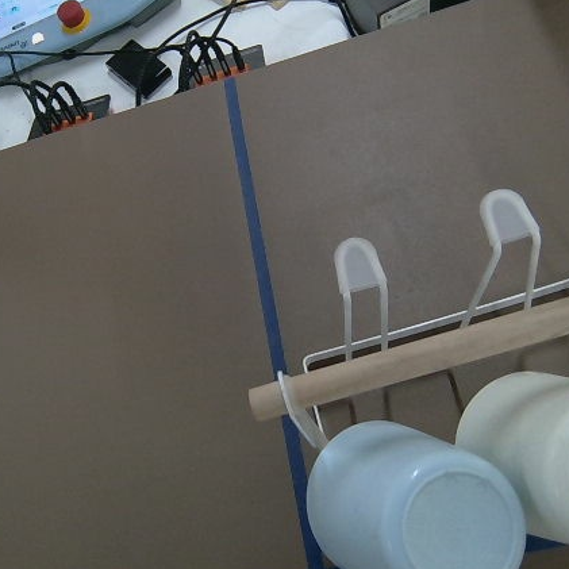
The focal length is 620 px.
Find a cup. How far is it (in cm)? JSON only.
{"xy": [410, 512], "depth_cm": 22.9}
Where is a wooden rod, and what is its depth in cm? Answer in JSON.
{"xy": [562, 316], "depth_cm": 23.3}
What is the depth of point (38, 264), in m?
0.520
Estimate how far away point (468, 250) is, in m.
0.431
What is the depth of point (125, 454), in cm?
44.3
